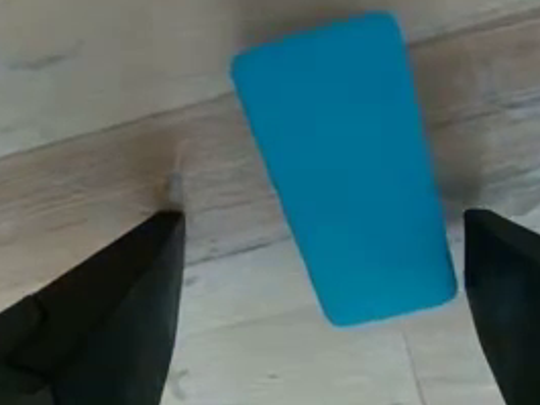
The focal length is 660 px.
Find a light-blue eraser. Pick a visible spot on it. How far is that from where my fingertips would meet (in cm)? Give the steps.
Where the fingertips would meet: at (317, 234), depth ≈ 11.0 cm
Light-blue eraser: at (325, 82), depth ≈ 8.2 cm
Ahead = object depth − fingertip depth = 8.2 − 11.0 = -2.8 cm
Right of the fingertips ≈ -0.2 cm
Down from the fingertips ≈ -2.4 cm
Distance = √(ahead² + right² + down²) = √((-2.8)² + (-0.2)² + (-2.4)²) = 3.7 cm
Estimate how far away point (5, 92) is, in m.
0.085
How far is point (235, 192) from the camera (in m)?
0.095
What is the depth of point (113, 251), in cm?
8.8
